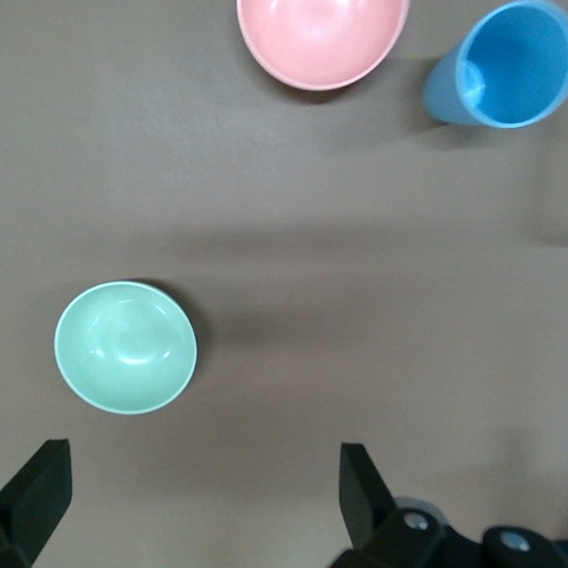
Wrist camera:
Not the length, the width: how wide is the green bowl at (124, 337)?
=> Around 0.136 metres across.
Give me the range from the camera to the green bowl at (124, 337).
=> Looks like 0.481 metres.
